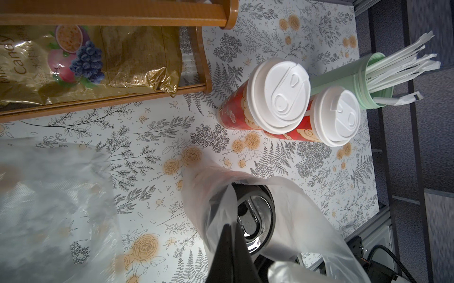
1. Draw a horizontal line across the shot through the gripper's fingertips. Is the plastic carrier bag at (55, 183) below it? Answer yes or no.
no
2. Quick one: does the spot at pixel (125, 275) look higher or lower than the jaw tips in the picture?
lower
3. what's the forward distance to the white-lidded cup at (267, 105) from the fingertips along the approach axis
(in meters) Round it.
0.11
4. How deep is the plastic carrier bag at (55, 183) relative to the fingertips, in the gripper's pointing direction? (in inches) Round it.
5
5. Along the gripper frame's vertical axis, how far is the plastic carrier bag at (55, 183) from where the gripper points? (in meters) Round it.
down by 0.07
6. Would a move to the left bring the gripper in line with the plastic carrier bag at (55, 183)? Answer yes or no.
yes
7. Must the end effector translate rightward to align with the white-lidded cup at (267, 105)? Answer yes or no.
yes
